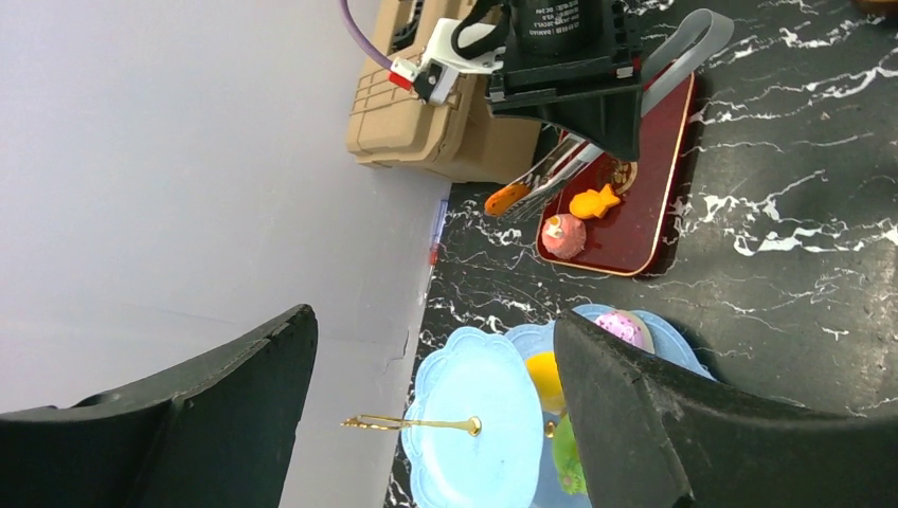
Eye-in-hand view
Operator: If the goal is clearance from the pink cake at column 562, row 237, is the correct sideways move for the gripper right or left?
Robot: left
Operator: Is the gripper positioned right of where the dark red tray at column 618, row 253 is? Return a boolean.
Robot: false
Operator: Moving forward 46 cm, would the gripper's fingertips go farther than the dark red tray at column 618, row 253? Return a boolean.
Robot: true
